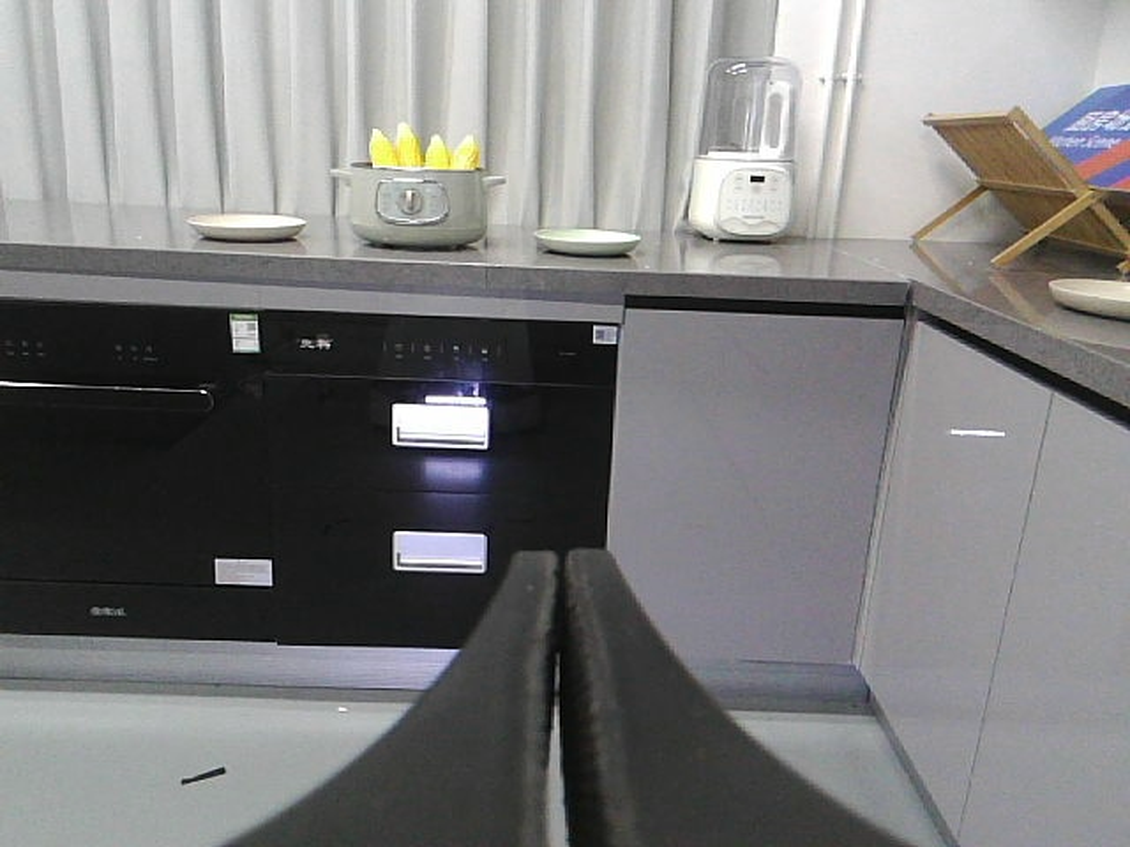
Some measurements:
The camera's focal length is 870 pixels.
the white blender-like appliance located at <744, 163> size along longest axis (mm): 366
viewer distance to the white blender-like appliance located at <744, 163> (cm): 178
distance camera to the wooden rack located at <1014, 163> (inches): 66
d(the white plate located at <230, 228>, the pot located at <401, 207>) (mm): 299
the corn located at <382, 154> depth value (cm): 159
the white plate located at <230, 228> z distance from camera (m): 1.49
